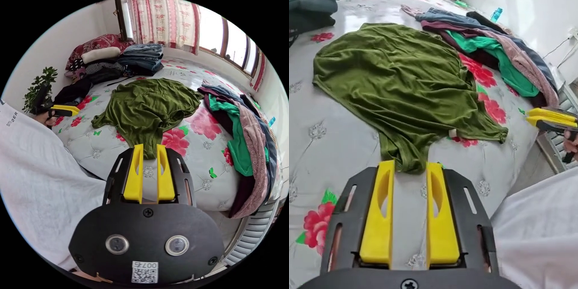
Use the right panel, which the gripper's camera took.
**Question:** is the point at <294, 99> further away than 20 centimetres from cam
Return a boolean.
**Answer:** True

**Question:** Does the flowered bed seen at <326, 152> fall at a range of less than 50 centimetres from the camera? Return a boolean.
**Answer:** True

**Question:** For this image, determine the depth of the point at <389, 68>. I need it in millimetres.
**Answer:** 366

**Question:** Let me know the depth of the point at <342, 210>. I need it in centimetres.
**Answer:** 7.0

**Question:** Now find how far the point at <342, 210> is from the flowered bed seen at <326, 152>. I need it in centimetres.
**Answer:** 20.2

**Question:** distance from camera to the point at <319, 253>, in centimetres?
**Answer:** 14.8

